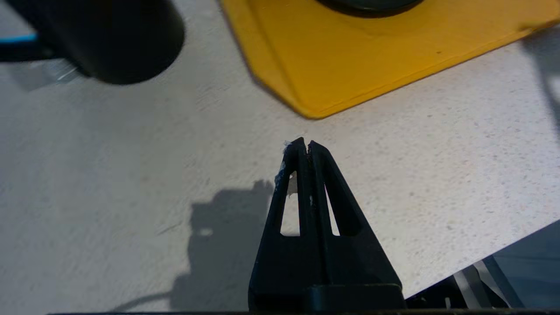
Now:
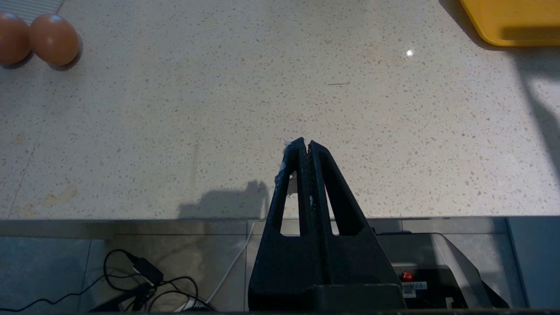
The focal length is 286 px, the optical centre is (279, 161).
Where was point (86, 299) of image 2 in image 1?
out of view
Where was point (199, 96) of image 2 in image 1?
[18, 298]
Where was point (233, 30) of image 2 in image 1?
[43, 194]
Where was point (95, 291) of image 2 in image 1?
out of view
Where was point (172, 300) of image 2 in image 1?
out of view
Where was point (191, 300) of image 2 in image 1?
out of view
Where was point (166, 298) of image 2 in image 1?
out of view
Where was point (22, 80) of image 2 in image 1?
out of view
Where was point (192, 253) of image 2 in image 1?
out of view
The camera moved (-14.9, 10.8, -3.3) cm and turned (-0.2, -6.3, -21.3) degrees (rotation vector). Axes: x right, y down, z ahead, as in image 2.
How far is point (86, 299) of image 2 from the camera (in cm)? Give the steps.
In image 1: out of view, so can't triangulate
Depth by eye ≈ 104.8 cm
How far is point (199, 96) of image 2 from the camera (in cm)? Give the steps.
In image 1: (18, 298)
Lens distortion: small
Without the rotation = (18, 298) rotated by (0.2, 6.3, 21.3) degrees = (43, 195)
Shift in x = 43 − 199 = -156 px
Pixels from centre = 43 − 279 = -236 px
Depth = (focal length × move right − pixels from centre × move ahead) / shift = (286 × (-14.9) − (-236) × (-3.3)) / (-156) = (-4261.4 − 778.8) / (-156) = -5040.2 / (-156) = 32.3 cm
